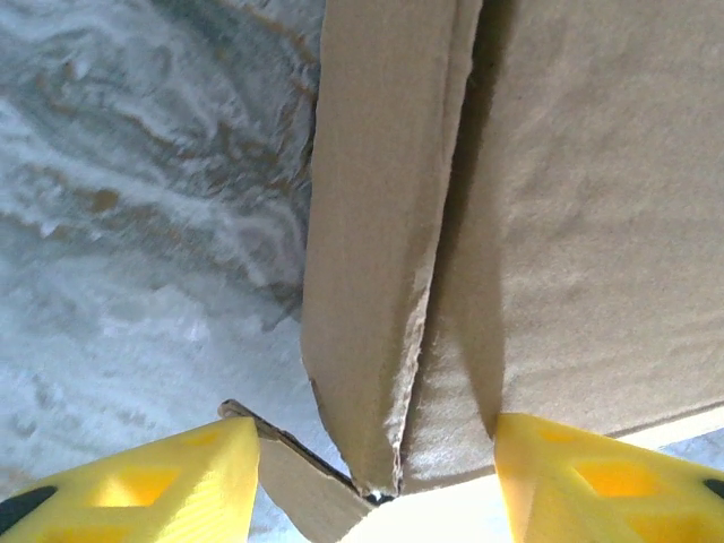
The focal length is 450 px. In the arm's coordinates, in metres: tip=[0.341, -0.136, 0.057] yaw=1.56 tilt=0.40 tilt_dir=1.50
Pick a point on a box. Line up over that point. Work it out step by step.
Box: pixel (466, 272)
Going straight down, the gripper lands at: (373, 439)
Gap right in the picture ≈ 0.014 m
Gap up in the picture ≈ 0.041 m
Picture right, in the arm's axes = (cos(yaw), sin(yaw)) = (cos(1.56), sin(1.56)) = (0.011, 1.000)
Picture up, in the arm's axes = (-sin(yaw), cos(yaw)) = (-1.000, 0.011)
Move = gap right · picture right + gap up · picture up = 0.014 · (0.011, 1.000) + 0.041 · (-1.000, 0.011) = (-0.041, 0.014) m
Goal = tip + move = (0.341, -0.136) + (-0.041, 0.014) = (0.300, -0.122) m
Distance to move = √((-0.041)² + 0.014²) = 0.043 m
Lined up before the move (within 0.02 m)? 0.043 ≥ 0.02, so no
